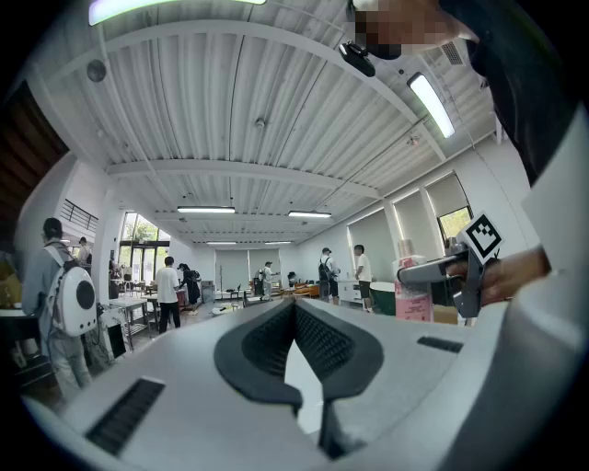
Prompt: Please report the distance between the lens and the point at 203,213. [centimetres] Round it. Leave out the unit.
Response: 325

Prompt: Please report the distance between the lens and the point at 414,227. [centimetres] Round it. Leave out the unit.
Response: 275

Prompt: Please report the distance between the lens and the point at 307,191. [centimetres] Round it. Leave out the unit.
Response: 303

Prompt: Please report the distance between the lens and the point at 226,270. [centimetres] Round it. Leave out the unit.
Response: 551

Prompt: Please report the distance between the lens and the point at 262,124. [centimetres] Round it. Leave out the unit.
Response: 131

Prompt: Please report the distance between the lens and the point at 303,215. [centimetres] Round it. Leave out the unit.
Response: 340

